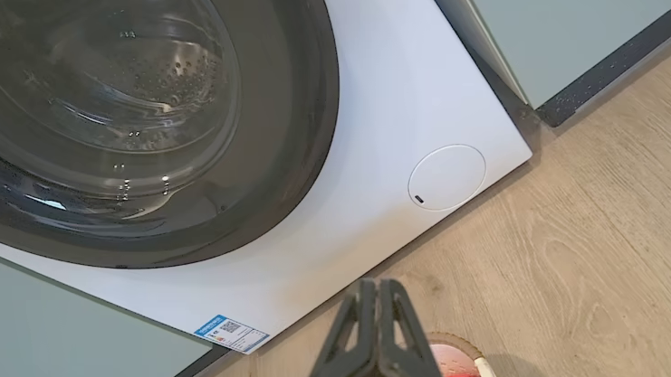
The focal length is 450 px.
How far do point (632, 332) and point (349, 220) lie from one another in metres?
0.37

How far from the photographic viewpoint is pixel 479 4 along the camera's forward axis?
49.2cm

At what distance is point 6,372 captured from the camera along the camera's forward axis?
0.75 metres

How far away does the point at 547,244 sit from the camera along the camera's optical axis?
21.78 inches

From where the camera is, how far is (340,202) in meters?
0.61

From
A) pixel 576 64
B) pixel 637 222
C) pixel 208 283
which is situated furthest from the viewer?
pixel 208 283

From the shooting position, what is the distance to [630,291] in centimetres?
45.4

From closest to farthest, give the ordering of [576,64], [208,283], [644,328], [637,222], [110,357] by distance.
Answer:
[644,328]
[637,222]
[576,64]
[208,283]
[110,357]

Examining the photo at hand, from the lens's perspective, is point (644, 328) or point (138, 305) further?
point (138, 305)

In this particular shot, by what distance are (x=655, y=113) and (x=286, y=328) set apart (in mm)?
675

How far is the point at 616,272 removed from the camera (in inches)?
18.75

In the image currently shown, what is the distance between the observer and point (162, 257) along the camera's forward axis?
1.944ft

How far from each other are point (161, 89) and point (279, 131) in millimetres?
135

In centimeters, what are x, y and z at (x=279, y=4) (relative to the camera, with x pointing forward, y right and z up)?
(42.1, -5.1, 16.7)

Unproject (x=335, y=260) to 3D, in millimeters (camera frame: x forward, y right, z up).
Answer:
(686, -1, -112)

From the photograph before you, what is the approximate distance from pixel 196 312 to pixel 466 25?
56.8 cm

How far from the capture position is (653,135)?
0.54 m

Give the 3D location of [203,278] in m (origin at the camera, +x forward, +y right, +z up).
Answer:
(0.667, -0.195, -0.134)

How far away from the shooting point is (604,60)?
55.7 centimetres

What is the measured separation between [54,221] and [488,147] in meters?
0.55

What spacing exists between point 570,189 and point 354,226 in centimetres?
30.0

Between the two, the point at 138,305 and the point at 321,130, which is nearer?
the point at 321,130

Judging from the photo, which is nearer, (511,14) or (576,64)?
(511,14)
